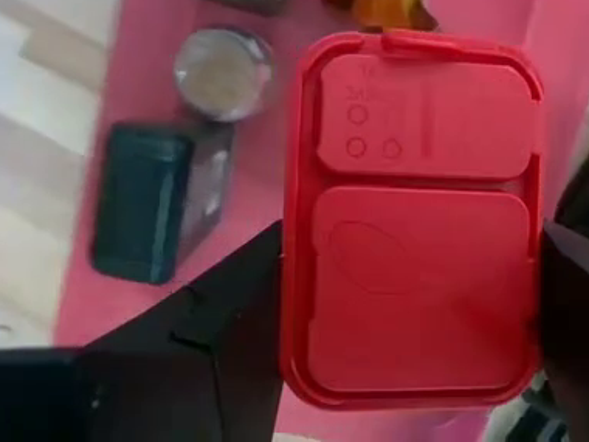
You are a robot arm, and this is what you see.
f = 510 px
[request] Suppose the picture is rotated 270 degrees counterclockwise. Is the red flip lid then in the bottom or top half?
[reply] bottom
[request] Which half of the photo should I crop off to keep the red flip lid, right or left?
[reply] left
